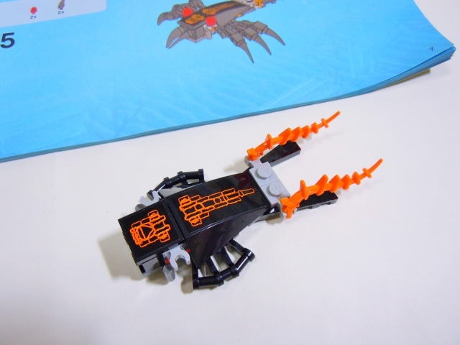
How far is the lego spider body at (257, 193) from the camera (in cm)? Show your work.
Edge pixels: (135, 264), (339, 113)
Physical size ≈ 9.1 cm
Size in pixels = √((339 - 135)² + (264 - 113)²) = 254 px
Focal length ≈ 400 px
Distance from the camera = focal length · physical size / size in pixels = 400 · 9.1 / 254 = 14.3 cm
